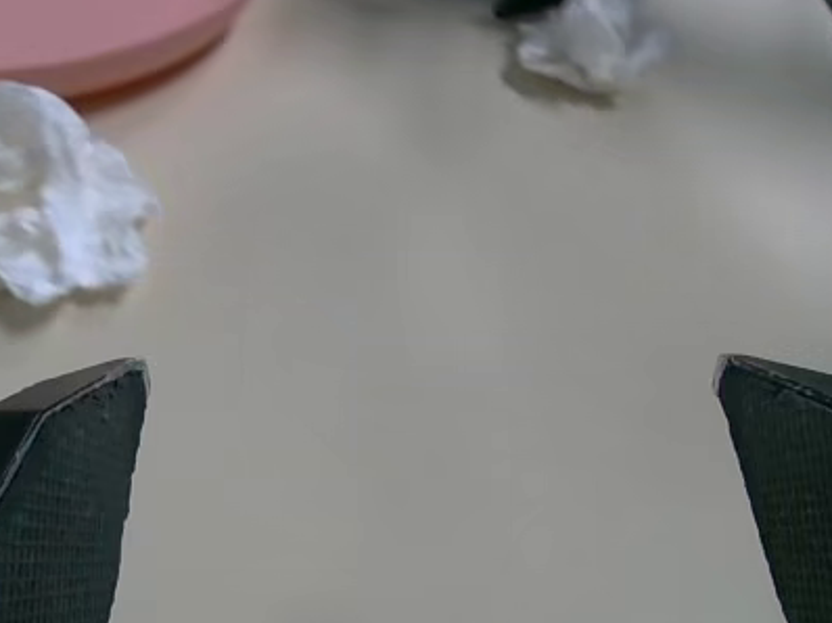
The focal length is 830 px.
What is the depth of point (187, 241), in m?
0.237
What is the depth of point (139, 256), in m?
0.226
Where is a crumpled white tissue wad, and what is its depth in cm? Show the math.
Position in the image: (15, 195)
Opposite edges: (11, 295), (18, 84)
Span in pixels = √((18 − 11)² + (295 − 84)²) = 211 px
True span ≈ 5.6 cm
Distance from the camera = focal length × true span ÷ span in pixels = 830 × 5.6 ÷ 211 = 22.0 cm
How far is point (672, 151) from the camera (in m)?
0.277
